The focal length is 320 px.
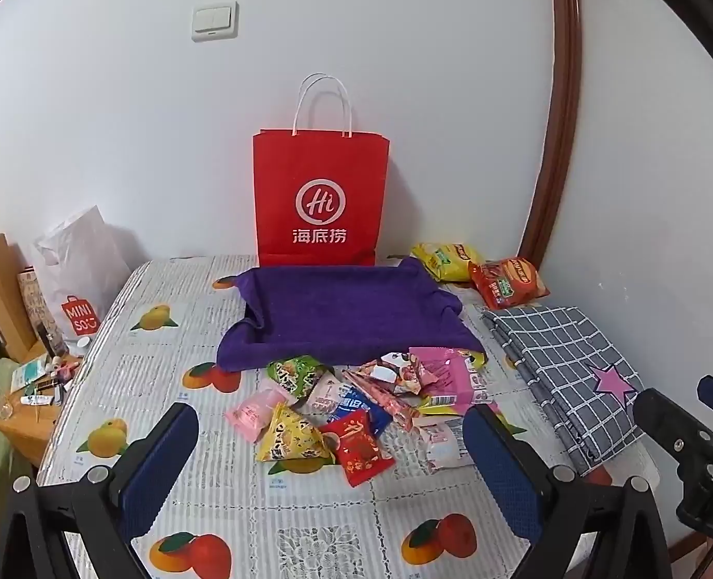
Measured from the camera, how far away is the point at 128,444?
0.267 metres

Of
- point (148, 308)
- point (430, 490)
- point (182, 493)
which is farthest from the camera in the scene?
point (148, 308)

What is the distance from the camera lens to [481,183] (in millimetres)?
699

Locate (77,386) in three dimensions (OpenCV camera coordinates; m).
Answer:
(-0.397, 0.130, 0.308)

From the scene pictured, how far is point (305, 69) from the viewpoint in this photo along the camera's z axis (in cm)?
49.6

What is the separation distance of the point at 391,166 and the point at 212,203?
1.259ft

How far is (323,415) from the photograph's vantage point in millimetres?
358

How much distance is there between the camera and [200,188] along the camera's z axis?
1.893 feet

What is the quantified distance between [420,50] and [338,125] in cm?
24.6

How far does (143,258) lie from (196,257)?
0.475 ft

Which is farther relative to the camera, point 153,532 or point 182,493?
point 182,493

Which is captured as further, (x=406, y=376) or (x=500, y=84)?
(x=500, y=84)

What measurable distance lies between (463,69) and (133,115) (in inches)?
27.13

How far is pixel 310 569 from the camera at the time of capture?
7.85 inches

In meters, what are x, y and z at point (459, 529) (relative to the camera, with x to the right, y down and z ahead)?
(0.113, 0.240, 0.244)

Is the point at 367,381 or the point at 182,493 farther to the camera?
the point at 367,381

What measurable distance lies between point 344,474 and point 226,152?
58.8 centimetres

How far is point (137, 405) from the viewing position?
0.314 metres

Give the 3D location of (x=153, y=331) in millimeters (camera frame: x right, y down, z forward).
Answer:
(-323, 62, 430)

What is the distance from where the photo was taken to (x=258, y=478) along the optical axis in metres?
0.272

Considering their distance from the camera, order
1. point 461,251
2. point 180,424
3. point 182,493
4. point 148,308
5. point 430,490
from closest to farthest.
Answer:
point 180,424 < point 182,493 < point 430,490 < point 148,308 < point 461,251

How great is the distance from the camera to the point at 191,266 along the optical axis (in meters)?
0.609

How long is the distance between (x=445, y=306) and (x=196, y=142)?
563 mm
